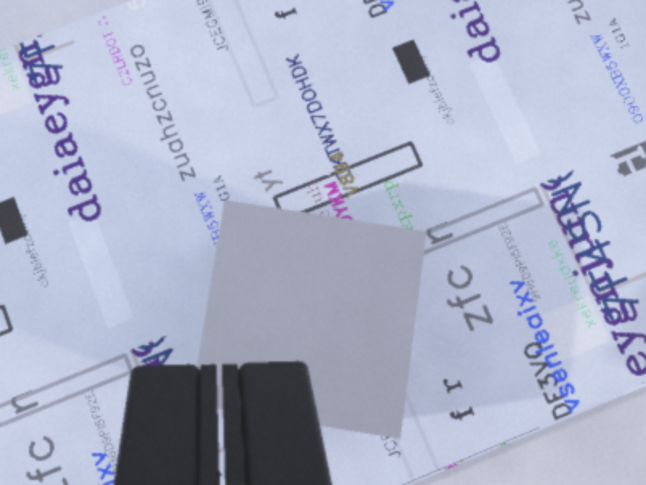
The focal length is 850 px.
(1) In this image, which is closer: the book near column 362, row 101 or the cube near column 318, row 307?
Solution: cube
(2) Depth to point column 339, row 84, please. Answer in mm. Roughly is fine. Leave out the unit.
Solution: 246
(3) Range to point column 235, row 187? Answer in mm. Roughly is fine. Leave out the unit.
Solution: 239
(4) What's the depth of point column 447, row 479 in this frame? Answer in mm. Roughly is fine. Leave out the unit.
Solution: 255
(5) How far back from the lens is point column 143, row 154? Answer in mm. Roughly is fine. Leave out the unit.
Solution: 238
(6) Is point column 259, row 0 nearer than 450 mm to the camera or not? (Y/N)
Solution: Y
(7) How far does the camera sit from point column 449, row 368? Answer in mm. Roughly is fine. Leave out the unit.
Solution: 237
